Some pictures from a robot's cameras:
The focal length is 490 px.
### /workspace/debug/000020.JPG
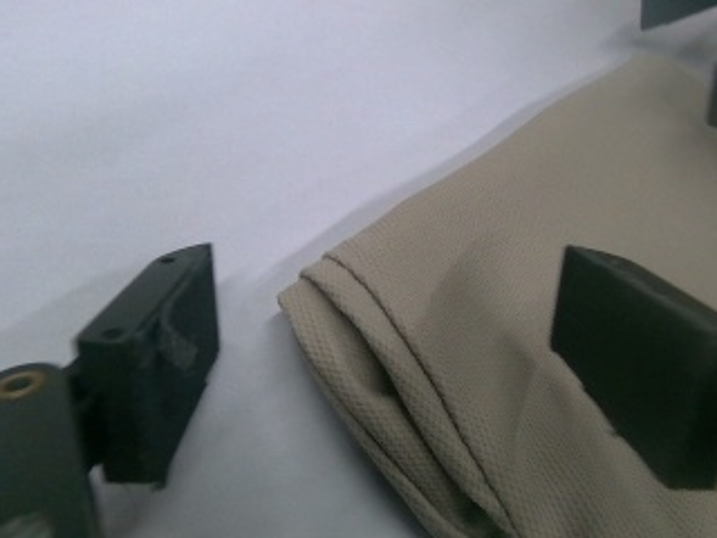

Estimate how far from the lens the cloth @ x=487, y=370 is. Looks like 5.0 in.
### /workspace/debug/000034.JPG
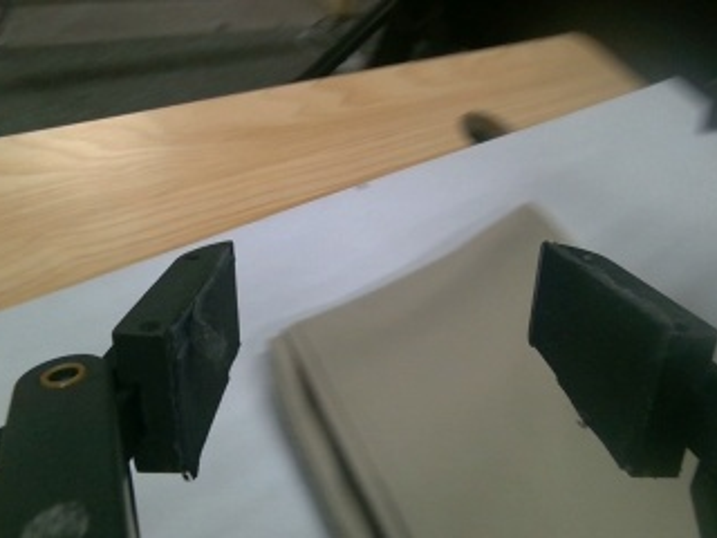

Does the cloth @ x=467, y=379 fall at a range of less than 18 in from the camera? Yes
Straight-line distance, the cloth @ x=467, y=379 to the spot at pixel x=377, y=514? It comes to 2.7 in.
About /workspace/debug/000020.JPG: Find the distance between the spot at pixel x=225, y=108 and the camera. I'd estimate 6.3 in.
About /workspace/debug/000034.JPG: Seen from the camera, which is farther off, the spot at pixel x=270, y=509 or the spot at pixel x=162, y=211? The spot at pixel x=162, y=211 is the farther one.
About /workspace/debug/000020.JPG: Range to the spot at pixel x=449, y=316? I'd estimate 5.2 in.
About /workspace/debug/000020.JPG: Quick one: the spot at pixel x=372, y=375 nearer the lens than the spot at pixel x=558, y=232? Yes
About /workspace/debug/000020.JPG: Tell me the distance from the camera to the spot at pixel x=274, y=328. Estimated at 5.2 in.
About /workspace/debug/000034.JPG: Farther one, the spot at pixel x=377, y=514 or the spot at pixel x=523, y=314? That would be the spot at pixel x=523, y=314.
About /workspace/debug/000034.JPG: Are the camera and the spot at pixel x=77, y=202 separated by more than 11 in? No
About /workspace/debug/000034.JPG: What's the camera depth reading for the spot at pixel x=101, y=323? 6.7 in, roughly.
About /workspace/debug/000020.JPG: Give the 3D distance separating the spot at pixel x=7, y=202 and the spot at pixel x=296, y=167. approx 3.3 in
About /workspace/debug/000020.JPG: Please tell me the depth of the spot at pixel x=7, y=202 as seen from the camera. About 5.1 in from the camera.
